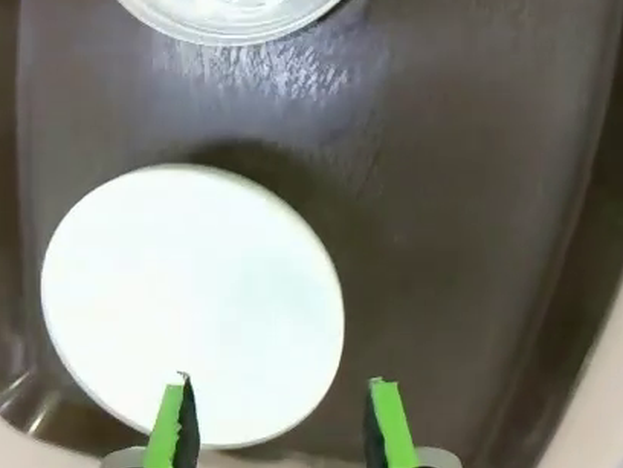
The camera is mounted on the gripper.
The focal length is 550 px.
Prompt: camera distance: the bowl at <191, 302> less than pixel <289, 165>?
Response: Yes

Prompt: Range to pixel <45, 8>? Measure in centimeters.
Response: 20.4 centimeters

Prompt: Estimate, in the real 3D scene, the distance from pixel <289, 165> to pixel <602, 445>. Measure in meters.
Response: 0.225 meters

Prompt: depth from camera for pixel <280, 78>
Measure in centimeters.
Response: 20.8 centimeters

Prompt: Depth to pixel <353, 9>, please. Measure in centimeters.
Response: 19.5 centimeters

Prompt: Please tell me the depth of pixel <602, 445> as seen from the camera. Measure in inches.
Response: 10.3 inches

